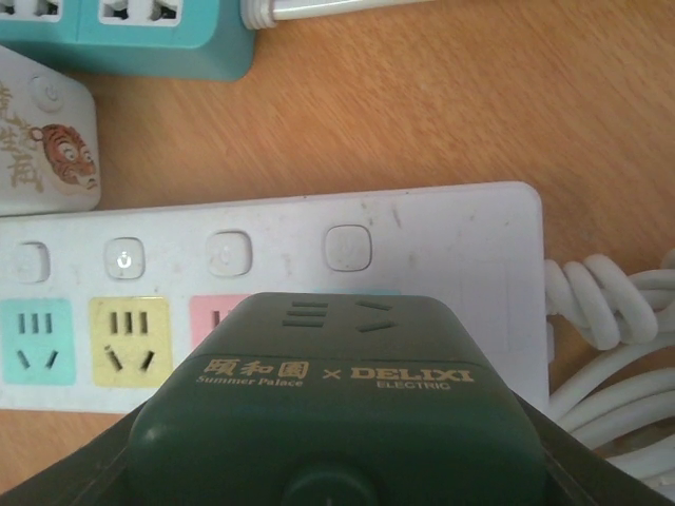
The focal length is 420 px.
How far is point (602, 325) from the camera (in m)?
0.12
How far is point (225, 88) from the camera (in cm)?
17.4
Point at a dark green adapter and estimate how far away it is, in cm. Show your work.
Location: (317, 400)
Opposite edges: (151, 399), (515, 399)
Apparent size = 515 − 151 = 364 px
Actual size ≈ 5.2 cm
Depth = focal length × actual size ÷ apparent size = 420 × 5.2 ÷ 364 = 6.0 cm
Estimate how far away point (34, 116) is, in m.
0.15
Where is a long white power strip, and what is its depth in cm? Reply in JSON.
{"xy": [111, 294], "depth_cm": 15.4}
